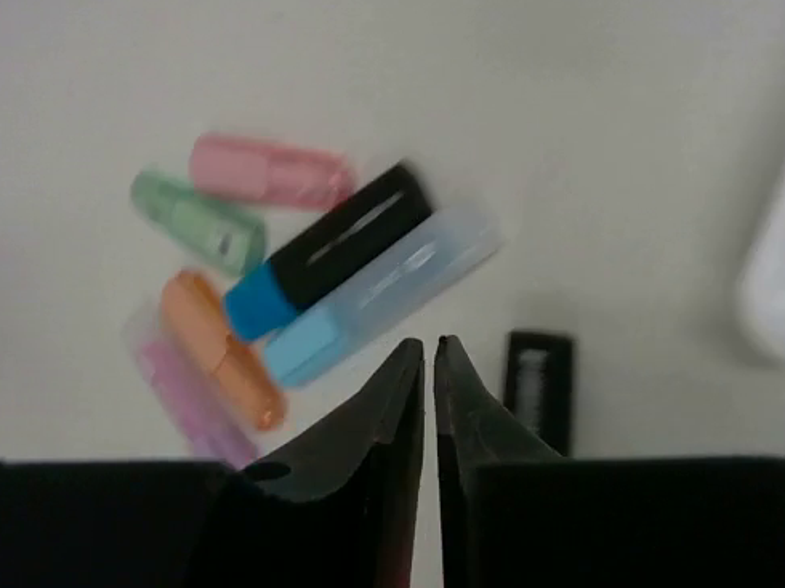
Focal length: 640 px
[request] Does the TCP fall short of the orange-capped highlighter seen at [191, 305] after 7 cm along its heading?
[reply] yes
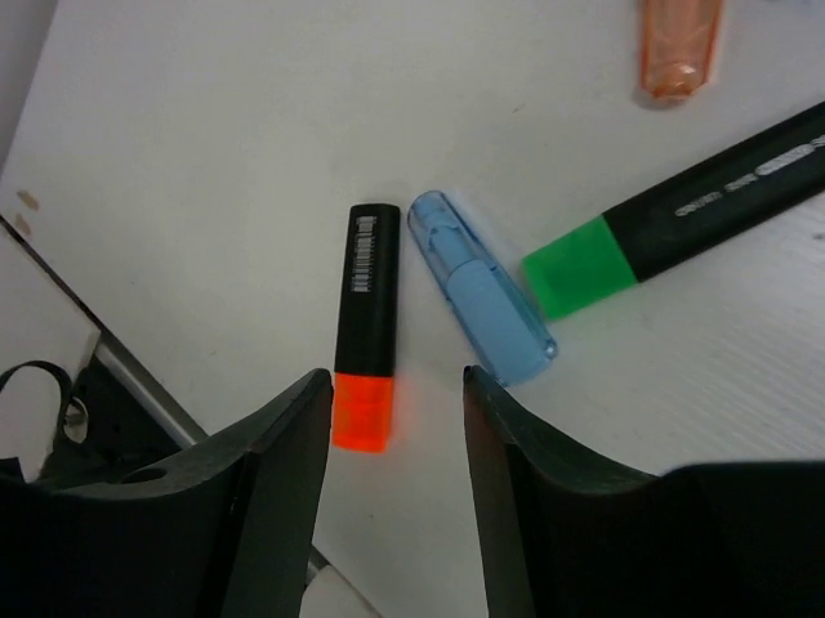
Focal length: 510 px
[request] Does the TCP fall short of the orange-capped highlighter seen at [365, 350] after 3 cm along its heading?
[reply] yes
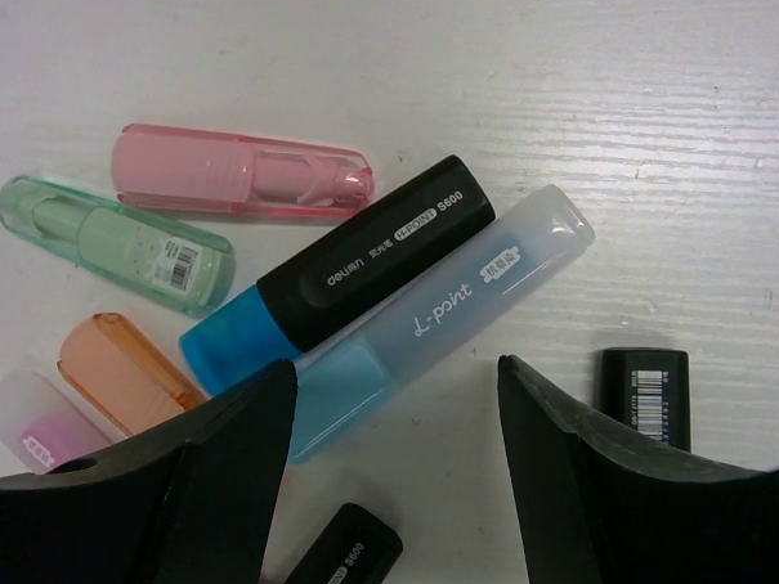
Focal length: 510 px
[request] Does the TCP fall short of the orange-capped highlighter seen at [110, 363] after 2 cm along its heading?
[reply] no
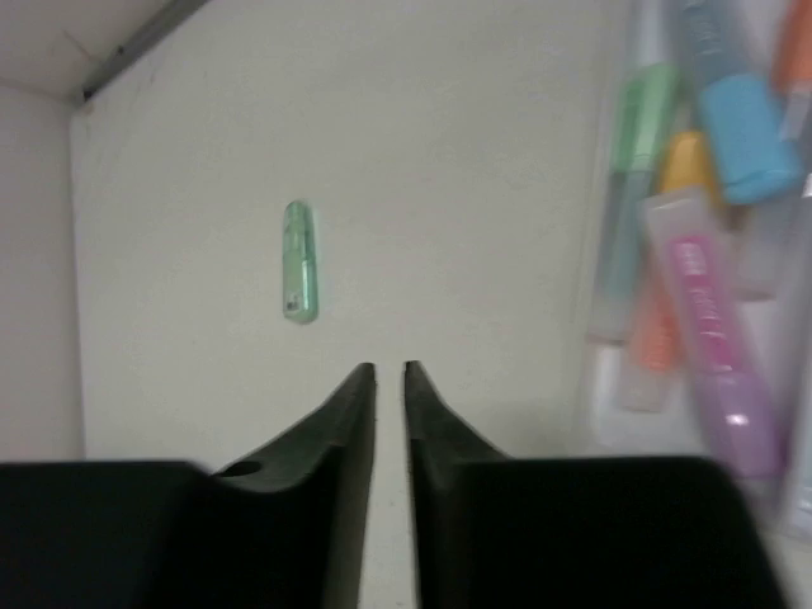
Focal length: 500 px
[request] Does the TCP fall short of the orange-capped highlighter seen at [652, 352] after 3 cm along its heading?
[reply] yes
